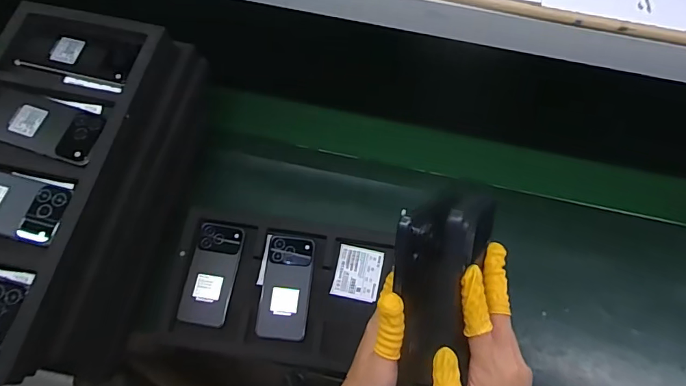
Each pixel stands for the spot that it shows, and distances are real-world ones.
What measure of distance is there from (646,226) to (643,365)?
9.49 inches

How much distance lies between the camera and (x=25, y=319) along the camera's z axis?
1.587ft

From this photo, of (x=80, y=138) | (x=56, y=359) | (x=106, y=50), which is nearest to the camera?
(x=56, y=359)

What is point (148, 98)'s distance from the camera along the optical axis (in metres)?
0.629

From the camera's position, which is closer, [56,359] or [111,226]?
[56,359]

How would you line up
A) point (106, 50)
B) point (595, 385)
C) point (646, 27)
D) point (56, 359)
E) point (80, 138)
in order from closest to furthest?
point (646, 27)
point (56, 359)
point (80, 138)
point (106, 50)
point (595, 385)

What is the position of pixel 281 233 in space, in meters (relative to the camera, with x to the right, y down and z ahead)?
(-0.102, 0.067, 0.737)

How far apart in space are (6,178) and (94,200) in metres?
0.121

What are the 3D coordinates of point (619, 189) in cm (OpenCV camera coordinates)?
(51.4, -0.6, 82.2)

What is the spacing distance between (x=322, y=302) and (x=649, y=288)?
1.897ft

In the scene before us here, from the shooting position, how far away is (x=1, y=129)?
0.583 metres

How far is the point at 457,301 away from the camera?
314 mm

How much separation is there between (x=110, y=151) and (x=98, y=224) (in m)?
0.094

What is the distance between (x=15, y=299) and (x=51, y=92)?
0.287m

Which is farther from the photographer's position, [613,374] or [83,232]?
[613,374]

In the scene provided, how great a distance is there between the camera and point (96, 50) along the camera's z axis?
2.112 feet

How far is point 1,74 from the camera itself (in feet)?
1.983

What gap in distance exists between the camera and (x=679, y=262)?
0.792 m

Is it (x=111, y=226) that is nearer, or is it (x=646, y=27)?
(x=646, y=27)

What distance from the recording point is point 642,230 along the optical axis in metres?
0.803

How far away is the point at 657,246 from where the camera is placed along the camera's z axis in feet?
2.611

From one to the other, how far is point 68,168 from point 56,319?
0.187m

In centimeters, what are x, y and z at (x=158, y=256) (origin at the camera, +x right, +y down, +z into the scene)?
(-30.6, 10.6, 73.2)
